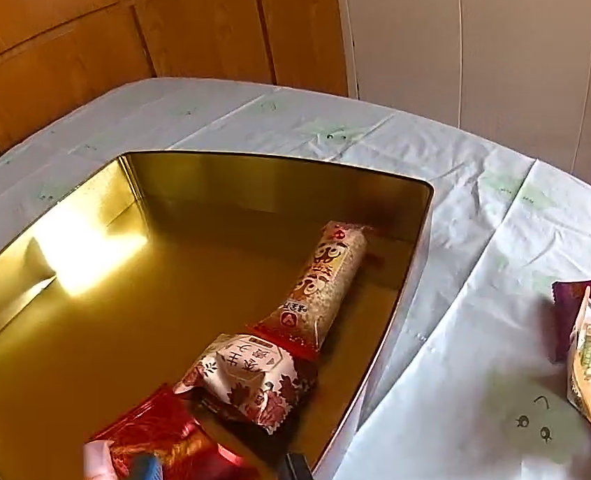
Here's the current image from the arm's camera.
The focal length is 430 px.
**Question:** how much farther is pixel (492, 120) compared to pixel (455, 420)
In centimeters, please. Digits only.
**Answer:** 102.6

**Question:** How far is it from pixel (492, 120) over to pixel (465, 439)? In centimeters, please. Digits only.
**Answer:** 126.2

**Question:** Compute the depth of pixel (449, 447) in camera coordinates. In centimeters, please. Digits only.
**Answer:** 18.1

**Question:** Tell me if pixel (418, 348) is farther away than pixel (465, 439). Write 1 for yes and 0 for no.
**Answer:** 1

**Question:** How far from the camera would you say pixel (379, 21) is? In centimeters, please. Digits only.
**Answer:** 127.8

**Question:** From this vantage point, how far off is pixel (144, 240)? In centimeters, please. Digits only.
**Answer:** 33.8

